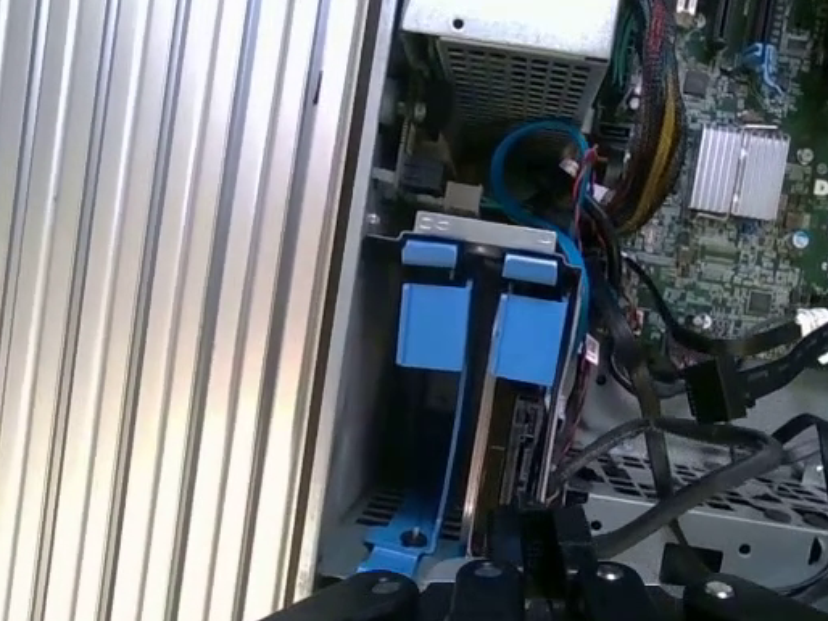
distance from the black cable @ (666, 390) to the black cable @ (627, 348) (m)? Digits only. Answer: 0.111
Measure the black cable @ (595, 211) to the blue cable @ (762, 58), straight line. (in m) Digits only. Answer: 0.138
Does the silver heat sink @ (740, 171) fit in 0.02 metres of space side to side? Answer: No
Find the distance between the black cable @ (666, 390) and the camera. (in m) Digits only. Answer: 0.325
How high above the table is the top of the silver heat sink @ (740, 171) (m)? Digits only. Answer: 0.037
